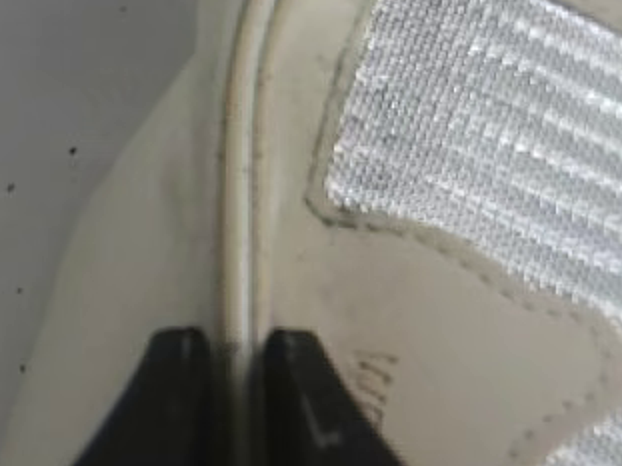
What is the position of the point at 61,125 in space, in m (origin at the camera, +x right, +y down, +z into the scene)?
(-0.071, -0.031, 0.275)

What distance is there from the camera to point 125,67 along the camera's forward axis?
28.6 centimetres

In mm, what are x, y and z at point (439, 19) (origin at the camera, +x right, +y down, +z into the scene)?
(22, -36, 166)

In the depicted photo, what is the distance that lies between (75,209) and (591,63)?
150 mm

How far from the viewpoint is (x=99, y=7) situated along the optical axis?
28.8 centimetres

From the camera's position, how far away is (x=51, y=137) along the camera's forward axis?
0.897ft

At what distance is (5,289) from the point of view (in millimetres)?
259

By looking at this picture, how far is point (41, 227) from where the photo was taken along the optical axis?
26.6cm

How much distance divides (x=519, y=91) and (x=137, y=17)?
0.154m

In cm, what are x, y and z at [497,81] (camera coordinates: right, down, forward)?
(3.2, -2.6, 17.1)

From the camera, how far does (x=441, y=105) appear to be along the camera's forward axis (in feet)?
0.545

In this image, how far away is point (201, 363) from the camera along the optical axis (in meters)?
0.109

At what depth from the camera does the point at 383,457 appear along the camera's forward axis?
9.2 centimetres

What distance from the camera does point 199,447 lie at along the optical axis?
100 millimetres
